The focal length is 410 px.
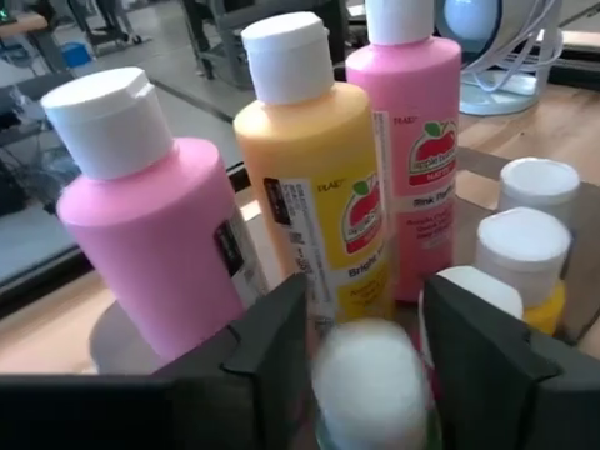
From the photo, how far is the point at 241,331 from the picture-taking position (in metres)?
0.072

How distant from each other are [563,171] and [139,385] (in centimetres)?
15.6

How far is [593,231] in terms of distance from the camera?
154 millimetres

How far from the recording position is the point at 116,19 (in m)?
4.838

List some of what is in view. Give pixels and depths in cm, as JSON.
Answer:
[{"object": "small white-capped bottle", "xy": [370, 368], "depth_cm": 9.4}]

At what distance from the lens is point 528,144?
348mm

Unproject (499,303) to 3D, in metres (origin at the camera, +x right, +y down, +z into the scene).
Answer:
(0.053, 0.021, 0.103)

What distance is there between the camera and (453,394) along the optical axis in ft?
0.265

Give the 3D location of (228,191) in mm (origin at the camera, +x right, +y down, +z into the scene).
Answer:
(-22, -10, 126)

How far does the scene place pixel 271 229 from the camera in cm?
15.5

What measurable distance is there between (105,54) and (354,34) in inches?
120.48

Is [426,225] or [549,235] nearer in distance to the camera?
[549,235]

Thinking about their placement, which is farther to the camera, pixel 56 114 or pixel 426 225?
pixel 426 225

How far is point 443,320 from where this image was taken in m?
0.084

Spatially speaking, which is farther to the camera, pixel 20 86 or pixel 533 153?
pixel 20 86

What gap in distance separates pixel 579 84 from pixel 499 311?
457 mm

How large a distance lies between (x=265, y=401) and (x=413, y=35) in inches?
5.76

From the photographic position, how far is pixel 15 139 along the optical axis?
8.944 ft
